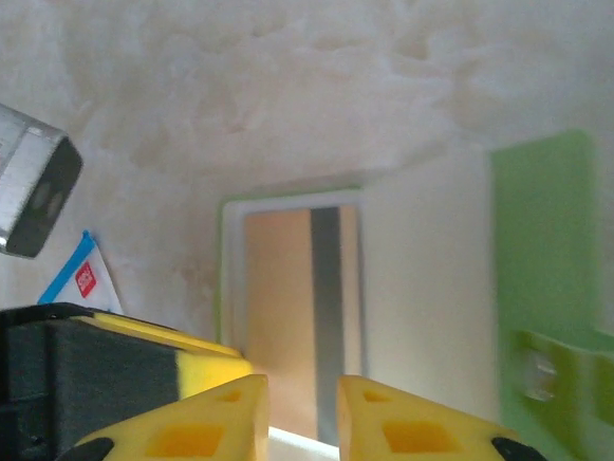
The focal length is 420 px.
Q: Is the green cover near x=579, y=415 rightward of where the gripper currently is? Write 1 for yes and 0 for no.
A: 1
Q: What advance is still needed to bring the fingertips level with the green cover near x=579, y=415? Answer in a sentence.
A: In the pointing direction, the distance still to close between the jaws and the green cover near x=579, y=415 is 1.5 cm.
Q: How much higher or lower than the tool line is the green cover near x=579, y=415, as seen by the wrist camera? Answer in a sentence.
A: Seen from the wrist camera, the green cover near x=579, y=415 sits off the gripper axis vertically, at 2.4 cm down.
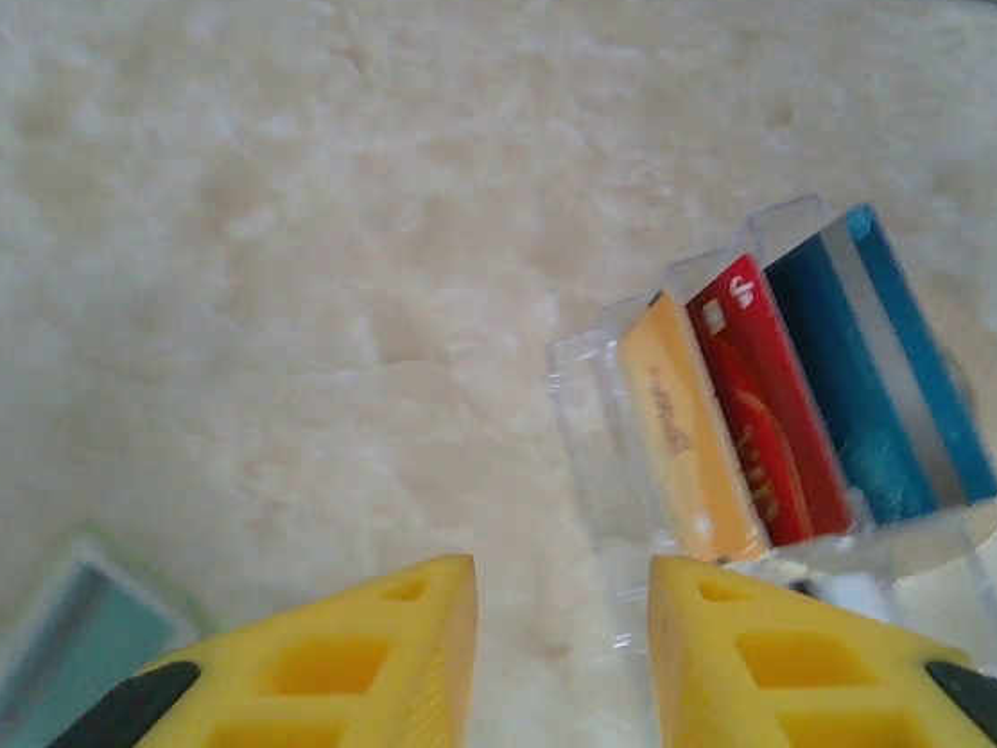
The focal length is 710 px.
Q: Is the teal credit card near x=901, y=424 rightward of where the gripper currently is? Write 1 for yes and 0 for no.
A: 1
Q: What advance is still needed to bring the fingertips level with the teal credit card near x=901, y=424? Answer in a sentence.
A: In the pointing direction, the distance still to close between the jaws and the teal credit card near x=901, y=424 is 9.1 cm.
